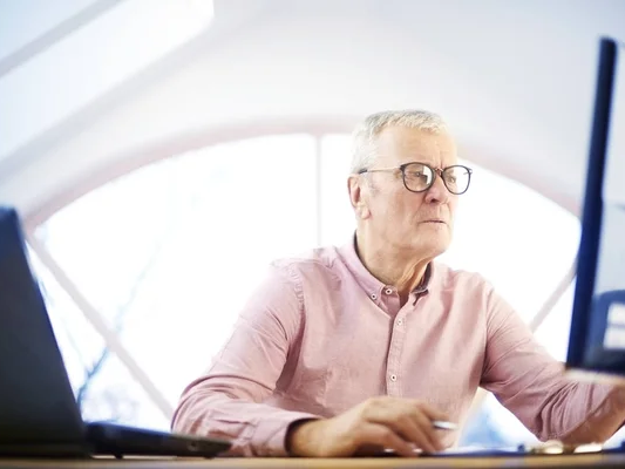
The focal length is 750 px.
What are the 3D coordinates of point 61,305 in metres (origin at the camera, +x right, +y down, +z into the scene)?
(-1.34, 0.38, 4.03)

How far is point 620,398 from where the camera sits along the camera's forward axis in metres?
1.23

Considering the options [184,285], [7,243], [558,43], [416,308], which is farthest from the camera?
[184,285]

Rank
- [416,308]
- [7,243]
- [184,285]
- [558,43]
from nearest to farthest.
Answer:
[7,243] < [416,308] < [558,43] < [184,285]

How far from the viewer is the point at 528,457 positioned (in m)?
0.83

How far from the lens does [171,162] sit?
13.7 feet

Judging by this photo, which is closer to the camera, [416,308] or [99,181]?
[416,308]

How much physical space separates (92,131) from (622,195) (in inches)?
136

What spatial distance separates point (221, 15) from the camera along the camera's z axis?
3.81 metres

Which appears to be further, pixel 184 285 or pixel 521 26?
pixel 184 285

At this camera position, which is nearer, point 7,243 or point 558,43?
point 7,243

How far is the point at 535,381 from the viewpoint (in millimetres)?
1616

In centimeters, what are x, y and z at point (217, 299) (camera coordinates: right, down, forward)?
(-53, 36, 420)

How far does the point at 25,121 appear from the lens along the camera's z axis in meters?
3.36

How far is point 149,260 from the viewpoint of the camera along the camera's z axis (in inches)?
166

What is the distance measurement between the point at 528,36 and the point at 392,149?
6.57ft

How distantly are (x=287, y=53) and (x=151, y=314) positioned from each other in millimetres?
1640

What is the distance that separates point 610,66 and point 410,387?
1.02 metres

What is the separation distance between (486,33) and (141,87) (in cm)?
174

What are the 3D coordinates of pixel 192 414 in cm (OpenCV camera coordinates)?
(-20, 31, 127)

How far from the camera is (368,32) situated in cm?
394

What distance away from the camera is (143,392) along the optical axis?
411cm

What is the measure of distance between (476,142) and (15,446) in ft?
11.5
